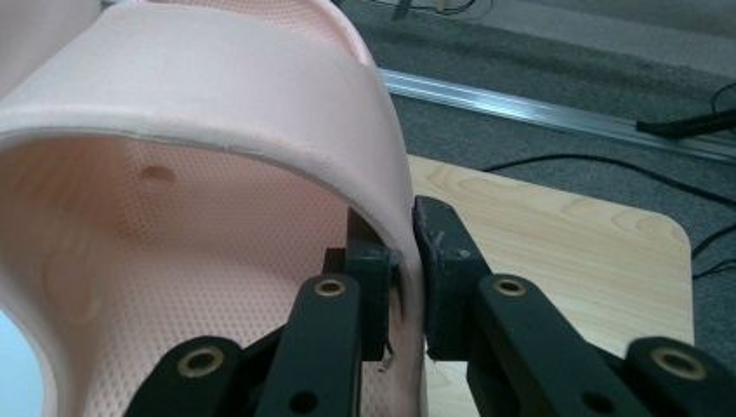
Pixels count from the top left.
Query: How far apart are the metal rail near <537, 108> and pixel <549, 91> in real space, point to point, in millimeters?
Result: 90 millimeters.
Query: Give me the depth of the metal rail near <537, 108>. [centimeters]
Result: 117.6 centimeters.
